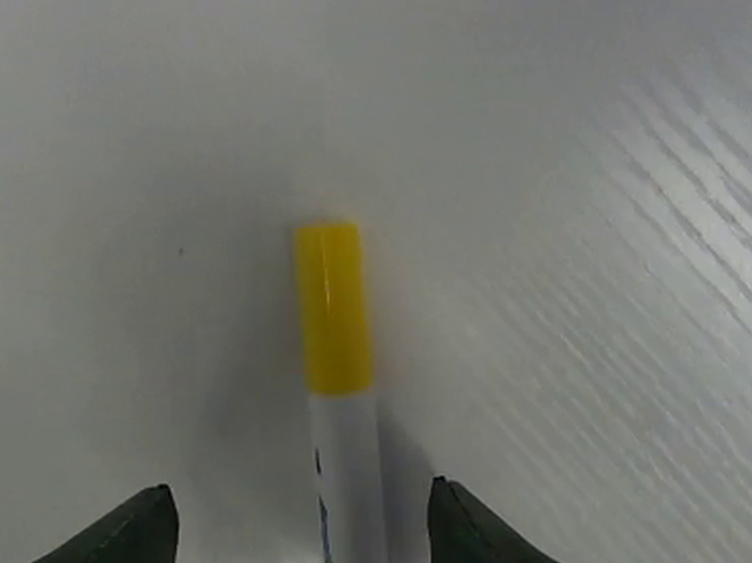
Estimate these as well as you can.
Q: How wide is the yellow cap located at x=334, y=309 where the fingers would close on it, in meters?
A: 0.012 meters wide.
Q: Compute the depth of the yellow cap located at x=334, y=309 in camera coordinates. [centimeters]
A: That's 14.6 centimeters.
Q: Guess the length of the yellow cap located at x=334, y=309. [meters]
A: Around 0.031 meters long.
